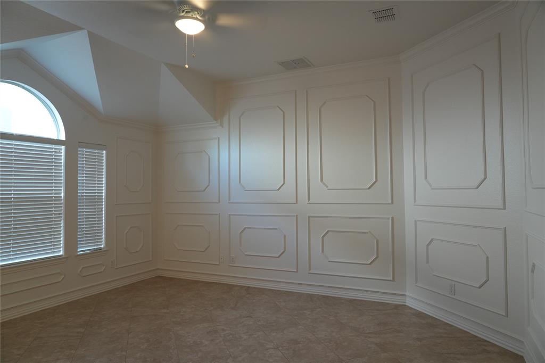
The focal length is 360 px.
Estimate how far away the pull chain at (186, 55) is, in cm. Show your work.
Endpoints: (186, 34), (186, 68)
Actual span ~ 27.5 cm
Span in pixels = 68 - 34 = 34 px
Depth = focal length * actual span / span in pixels = 360 * 27.5 / 34 = 291.2 cm
